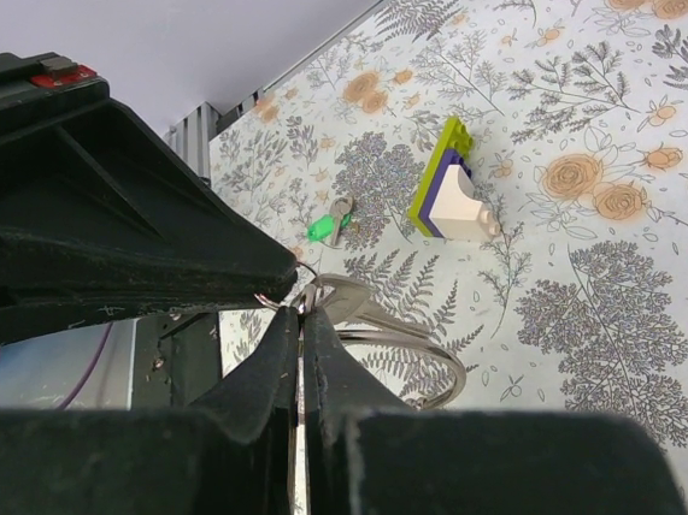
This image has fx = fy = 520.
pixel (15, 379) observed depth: 705 mm.
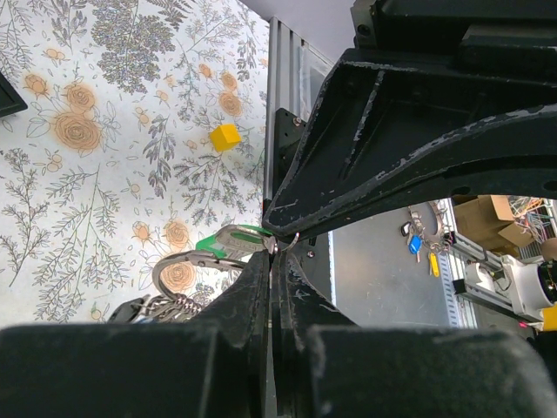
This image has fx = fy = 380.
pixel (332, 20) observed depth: 703 mm.
